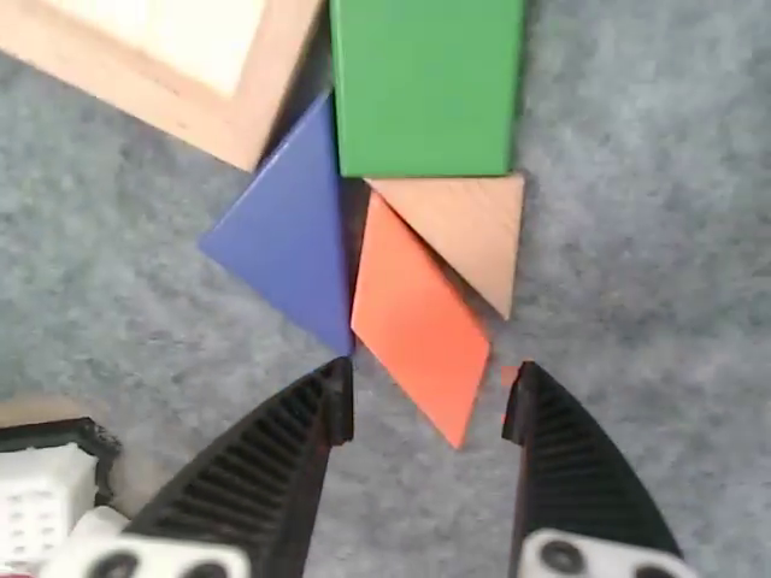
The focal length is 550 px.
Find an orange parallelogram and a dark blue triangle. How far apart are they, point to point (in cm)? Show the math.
Orange parallelogram: at (418, 319), depth ~ 12.9 cm
Dark blue triangle: at (290, 241), depth ~ 12.1 cm
Gap across the image ~ 3.4 cm
Depth gap = 12.9 - 12.1 = 0.8 cm
Total distance = sqrt(gap across the image**2 + depth gap**2) = sqrt(3.4**2 + 0.8**2) = 3.5 cm
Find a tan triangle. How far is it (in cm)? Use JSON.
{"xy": [463, 236], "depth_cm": 12.0}
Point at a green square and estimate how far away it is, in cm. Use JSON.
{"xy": [425, 86], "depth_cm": 10.4}
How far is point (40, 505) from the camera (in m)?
0.156
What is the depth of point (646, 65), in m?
0.108
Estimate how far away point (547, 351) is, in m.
0.140
